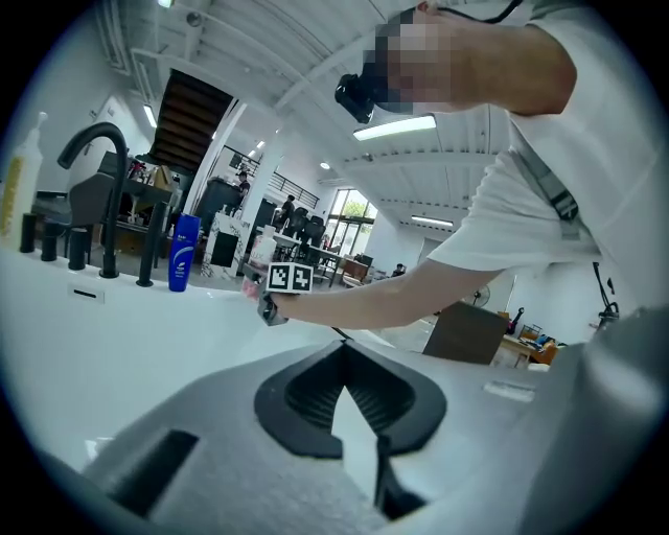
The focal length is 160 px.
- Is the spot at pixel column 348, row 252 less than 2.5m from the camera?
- no
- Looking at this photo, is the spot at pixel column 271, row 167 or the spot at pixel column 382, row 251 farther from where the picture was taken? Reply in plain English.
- I'd go with the spot at pixel column 382, row 251.
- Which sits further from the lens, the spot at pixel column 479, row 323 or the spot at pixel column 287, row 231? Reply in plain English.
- The spot at pixel column 287, row 231, it's more distant.
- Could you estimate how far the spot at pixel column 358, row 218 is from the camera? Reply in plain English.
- It's 5.17m away.
